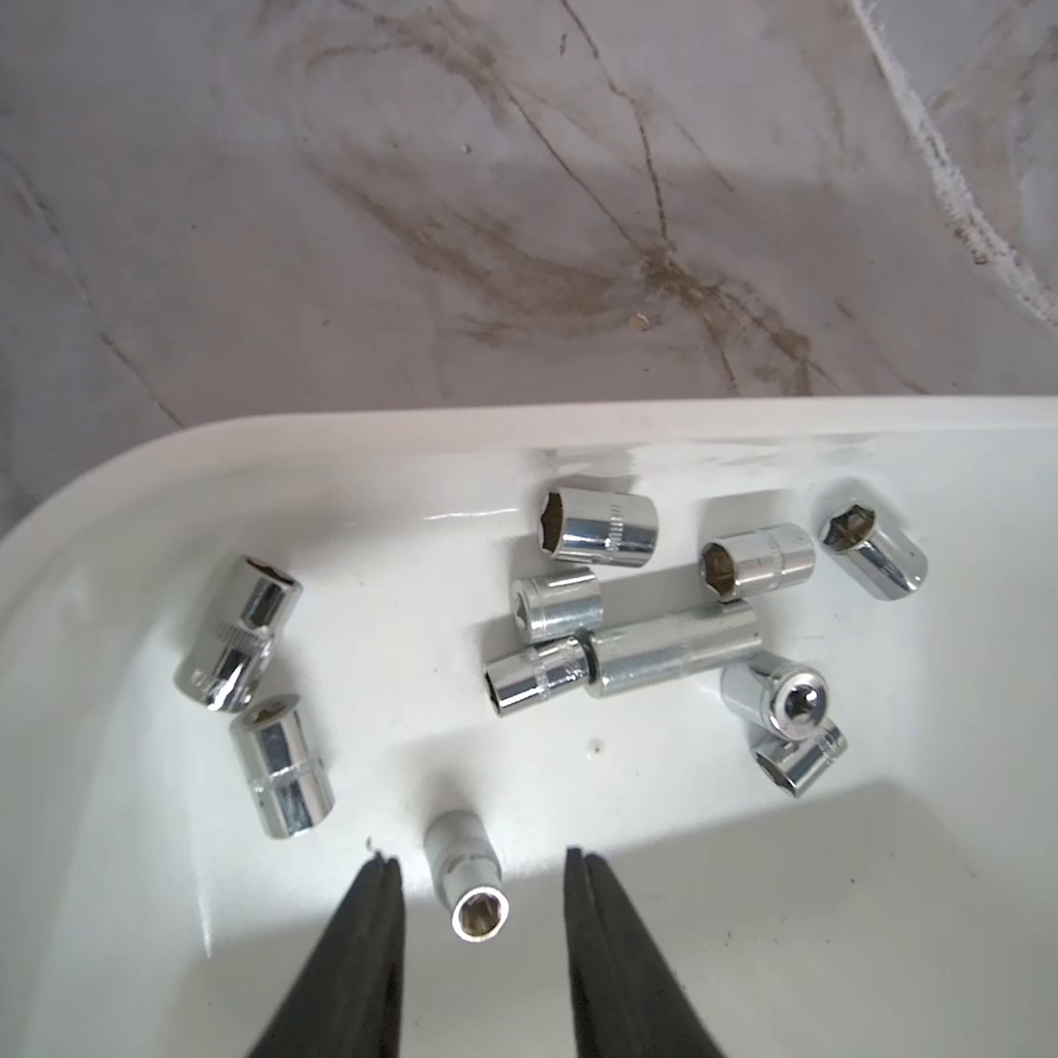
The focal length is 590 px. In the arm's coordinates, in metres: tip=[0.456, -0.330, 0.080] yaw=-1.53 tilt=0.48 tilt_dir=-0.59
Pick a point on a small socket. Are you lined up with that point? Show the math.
Small socket: at (470, 880)
Where the gripper would land: (425, 747)
Offset right in the picture ≈ 0.006 m
Offset up in the picture ≈ -0.022 m
Picture right, in the arm's axes = (cos(yaw), sin(yaw)) = (cos(-1.53), sin(-1.53)) = (0.041, -0.999)
Picture up, in the arm's axes = (-sin(yaw), cos(yaw)) = (0.999, 0.041)
Move = offset right × picture right + offset up × picture up = 0.006 × (0.041, -0.999) + (-0.022) × (0.999, 0.041) = (-0.022, -0.007) m
New position = tip + move = (0.456, -0.330) + (-0.022, -0.007) = (0.434, -0.337) m
Length of the move = √((-0.022)² + (-0.007)²) = 0.023 m
Lined up (within 0.02 m)? 0.023 ≥ 0.02, so no
